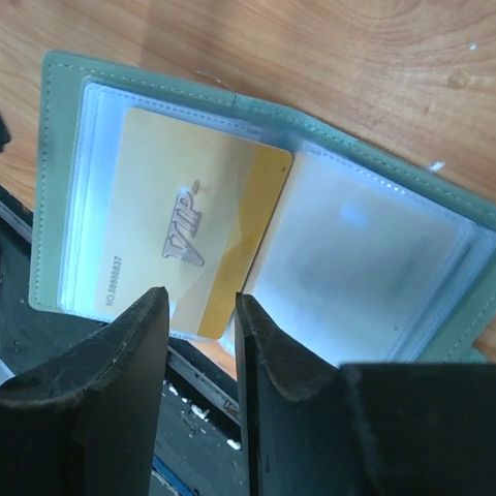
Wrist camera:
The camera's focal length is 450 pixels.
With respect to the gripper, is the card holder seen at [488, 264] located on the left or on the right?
Right
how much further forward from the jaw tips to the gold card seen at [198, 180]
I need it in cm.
Around 2.8 centimetres
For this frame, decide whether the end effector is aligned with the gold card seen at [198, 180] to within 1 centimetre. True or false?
False
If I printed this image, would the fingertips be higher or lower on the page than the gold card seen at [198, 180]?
Lower
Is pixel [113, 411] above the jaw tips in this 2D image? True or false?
False
